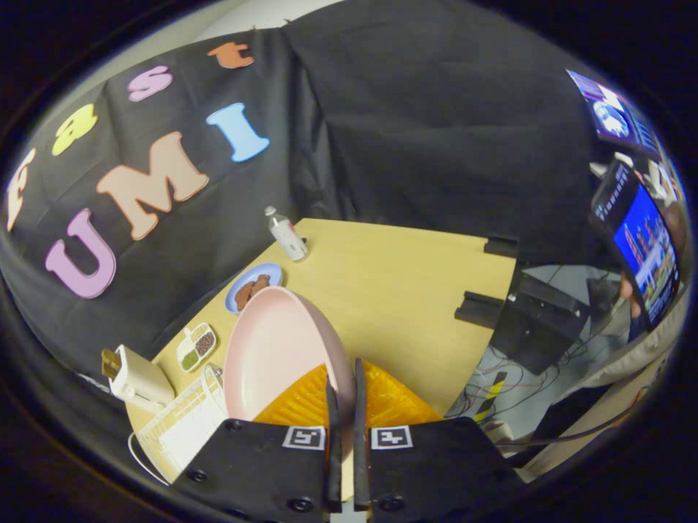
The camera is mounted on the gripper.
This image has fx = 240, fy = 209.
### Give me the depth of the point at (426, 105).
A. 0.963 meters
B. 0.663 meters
B.

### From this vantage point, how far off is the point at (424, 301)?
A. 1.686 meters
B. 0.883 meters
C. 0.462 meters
C.

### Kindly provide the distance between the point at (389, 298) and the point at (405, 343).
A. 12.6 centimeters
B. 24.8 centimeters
A.

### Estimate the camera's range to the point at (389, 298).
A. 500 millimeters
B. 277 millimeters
A.

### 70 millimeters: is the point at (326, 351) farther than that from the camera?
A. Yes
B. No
A.

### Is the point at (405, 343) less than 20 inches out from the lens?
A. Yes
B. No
A.

